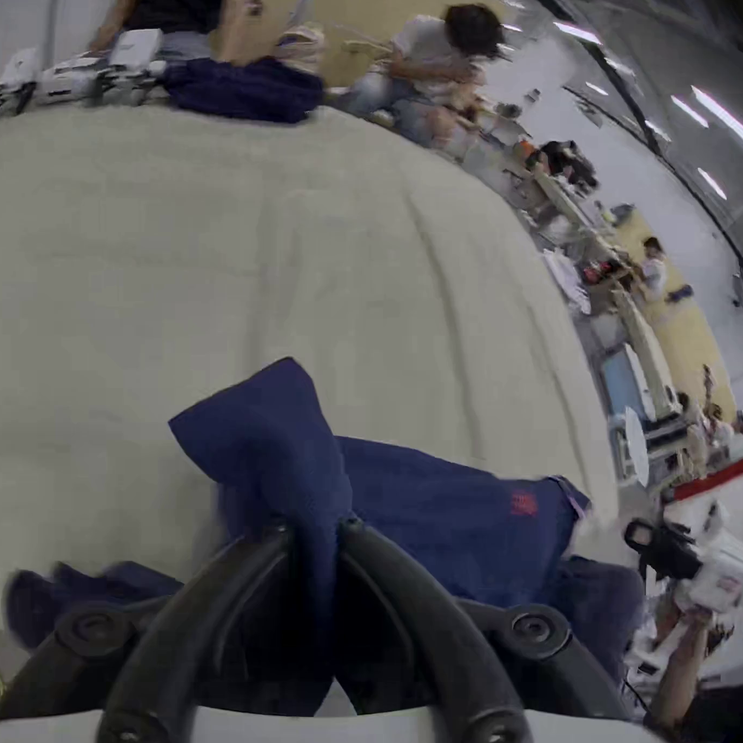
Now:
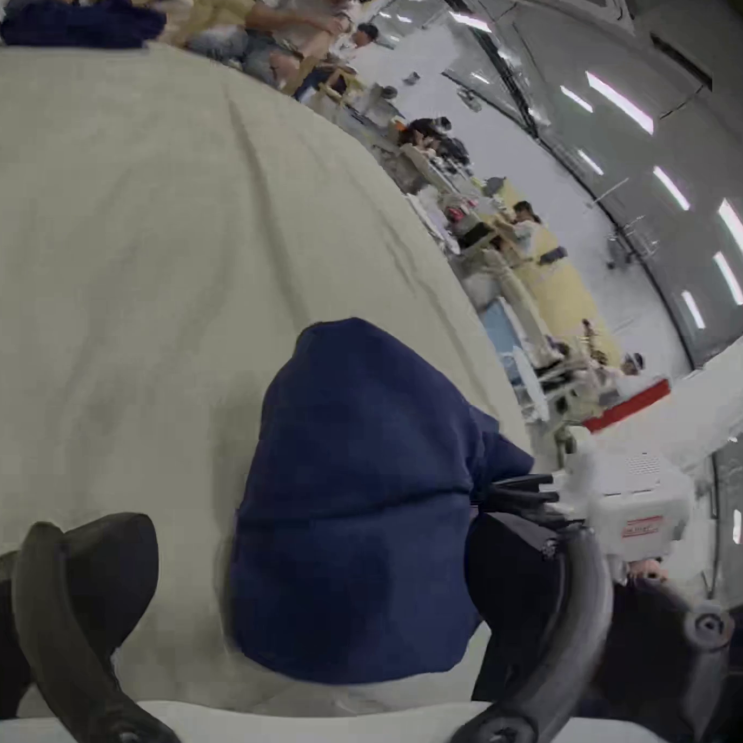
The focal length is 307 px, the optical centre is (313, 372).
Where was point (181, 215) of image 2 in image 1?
[409, 353]
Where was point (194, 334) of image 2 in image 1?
[424, 443]
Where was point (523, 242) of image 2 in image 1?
[651, 282]
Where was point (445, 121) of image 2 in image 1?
[573, 144]
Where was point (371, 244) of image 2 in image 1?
[518, 344]
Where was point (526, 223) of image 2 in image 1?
[655, 262]
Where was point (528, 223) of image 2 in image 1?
[656, 262]
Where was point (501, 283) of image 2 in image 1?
[628, 327]
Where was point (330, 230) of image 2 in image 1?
[492, 341]
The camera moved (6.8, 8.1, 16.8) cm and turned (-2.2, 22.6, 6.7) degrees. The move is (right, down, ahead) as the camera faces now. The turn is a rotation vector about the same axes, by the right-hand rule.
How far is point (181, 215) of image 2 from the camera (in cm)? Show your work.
In image 1: (409, 353)
Lens distortion: too large to triangulate
Depth ~ 20.7 cm
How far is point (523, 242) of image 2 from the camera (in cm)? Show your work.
In image 1: (651, 282)
Lens distortion: too large to triangulate
Depth ~ 265.1 cm
